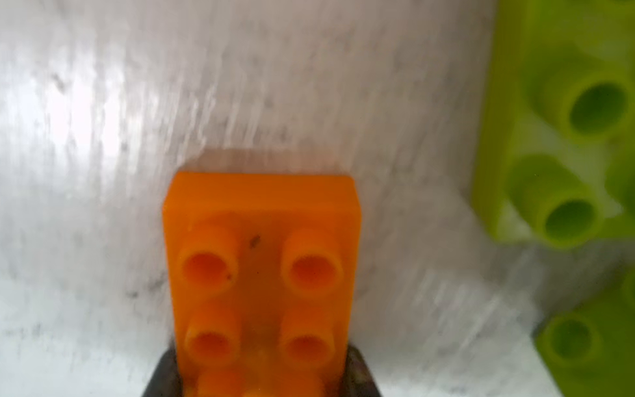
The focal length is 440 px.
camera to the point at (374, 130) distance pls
0.078 m
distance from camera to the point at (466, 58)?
0.073 m
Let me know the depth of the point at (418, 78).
0.074 m
